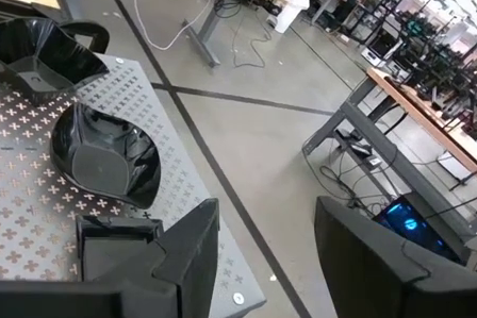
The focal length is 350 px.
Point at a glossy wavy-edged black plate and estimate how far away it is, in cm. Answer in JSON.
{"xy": [104, 151], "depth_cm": 27.7}
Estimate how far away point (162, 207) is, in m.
0.298
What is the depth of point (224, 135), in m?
2.372
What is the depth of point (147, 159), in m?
0.289
